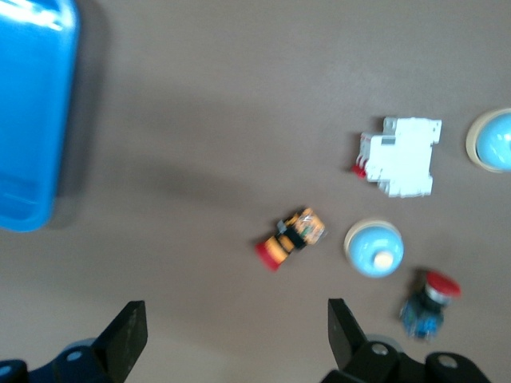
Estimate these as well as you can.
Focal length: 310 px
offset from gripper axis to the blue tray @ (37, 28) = 21 cm left; 21 cm up
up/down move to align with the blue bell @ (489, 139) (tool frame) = 10 cm up
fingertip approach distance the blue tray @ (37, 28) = 17 cm
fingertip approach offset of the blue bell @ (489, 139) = 15 cm
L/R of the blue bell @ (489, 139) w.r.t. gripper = Right
